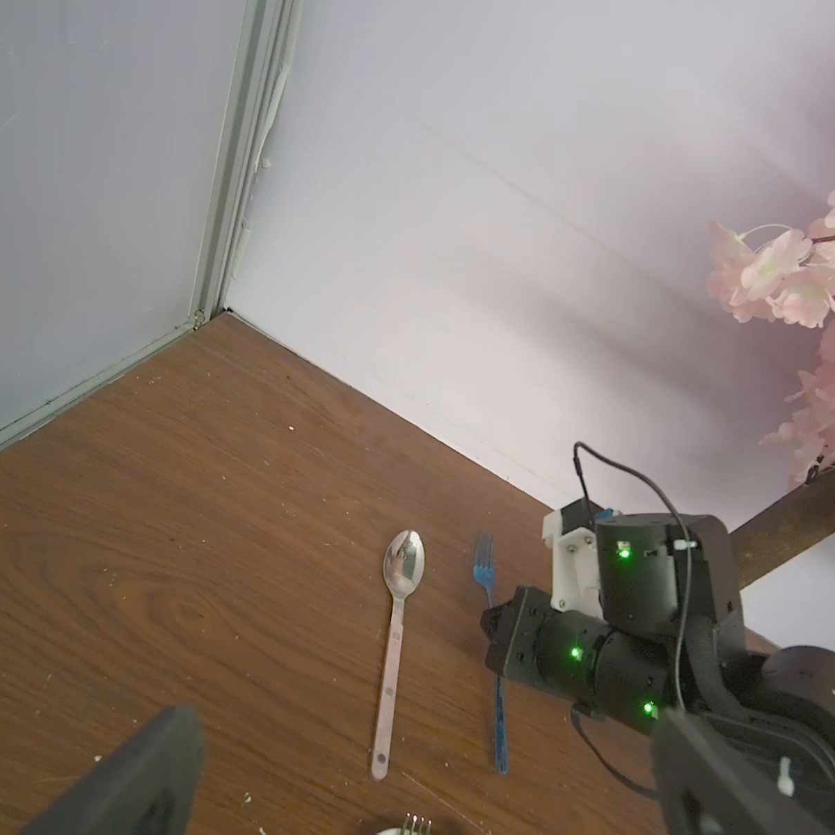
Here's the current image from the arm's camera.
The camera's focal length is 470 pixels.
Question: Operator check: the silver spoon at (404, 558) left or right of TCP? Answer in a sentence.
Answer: The lateral correction needed for the silver spoon at (404, 558) is to the left.

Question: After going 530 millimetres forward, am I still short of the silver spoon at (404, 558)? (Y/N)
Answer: N

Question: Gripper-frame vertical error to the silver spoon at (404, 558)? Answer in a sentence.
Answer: For the arm to point straight at the silver spoon at (404, 558), its up/down shift in gripper coordinates is 213 millimetres down.

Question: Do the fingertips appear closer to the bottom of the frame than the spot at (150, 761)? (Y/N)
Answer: N.

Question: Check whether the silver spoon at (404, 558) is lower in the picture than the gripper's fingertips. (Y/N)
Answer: N.

